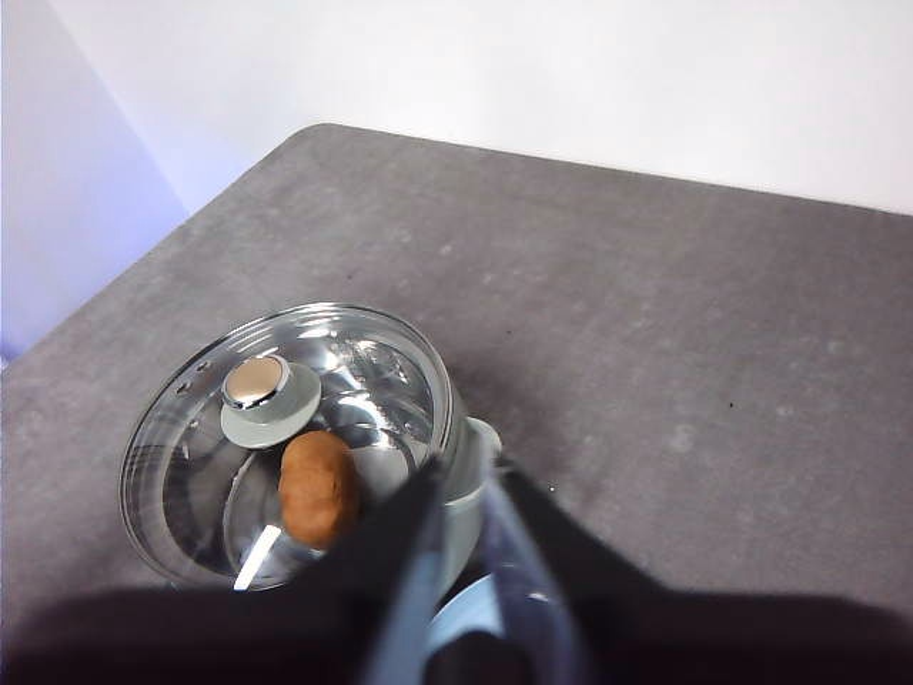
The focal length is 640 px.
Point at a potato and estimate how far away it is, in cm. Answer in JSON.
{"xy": [317, 487], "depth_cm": 46.4}
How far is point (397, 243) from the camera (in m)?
0.814
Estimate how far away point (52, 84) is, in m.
1.264
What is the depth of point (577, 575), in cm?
8.2
